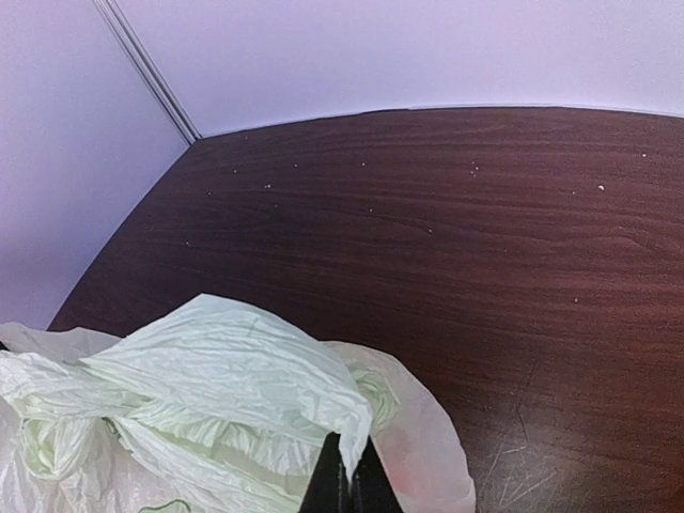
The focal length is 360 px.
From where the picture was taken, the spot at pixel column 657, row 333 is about 19.3 centimetres away.
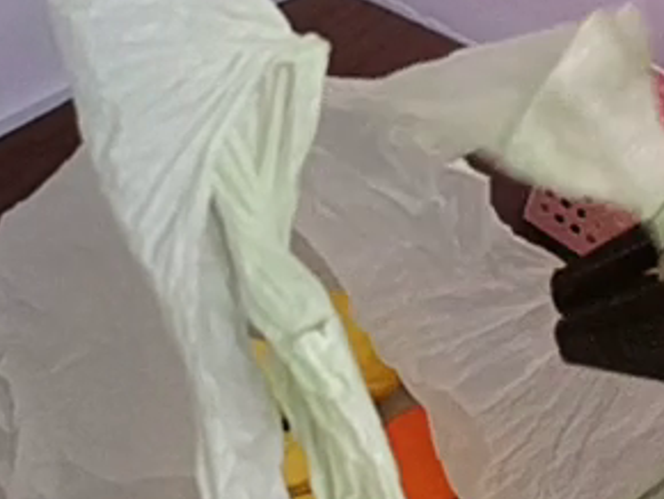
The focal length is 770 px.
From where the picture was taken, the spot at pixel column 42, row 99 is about 63.5 centimetres away.
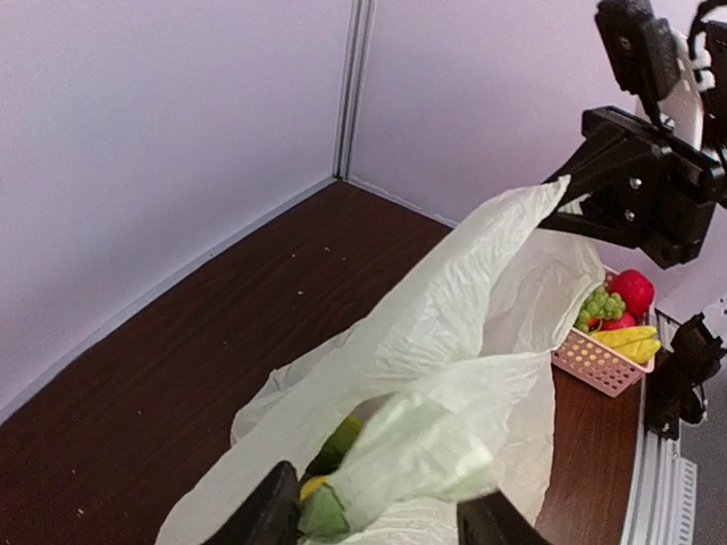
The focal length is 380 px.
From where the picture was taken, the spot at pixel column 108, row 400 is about 37.3 centimetres away.
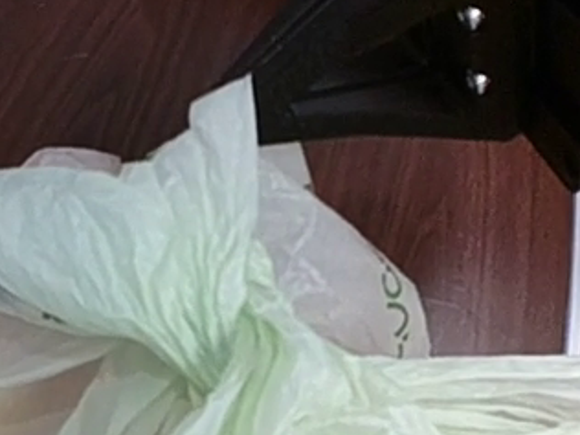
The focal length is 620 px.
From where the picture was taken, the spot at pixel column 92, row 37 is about 33.8 centimetres away.
